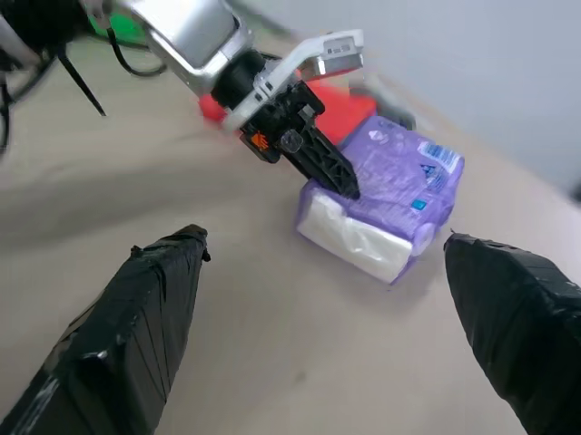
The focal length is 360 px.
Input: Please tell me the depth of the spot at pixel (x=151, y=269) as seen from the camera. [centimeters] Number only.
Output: 7.1
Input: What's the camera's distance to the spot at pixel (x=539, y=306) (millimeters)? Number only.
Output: 63
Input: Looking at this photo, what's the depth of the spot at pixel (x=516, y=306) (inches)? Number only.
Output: 2.7
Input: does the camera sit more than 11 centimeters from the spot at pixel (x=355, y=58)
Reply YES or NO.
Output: YES
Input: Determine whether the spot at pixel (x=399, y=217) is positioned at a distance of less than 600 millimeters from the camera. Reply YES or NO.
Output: YES
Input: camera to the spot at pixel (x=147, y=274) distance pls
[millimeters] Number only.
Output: 69
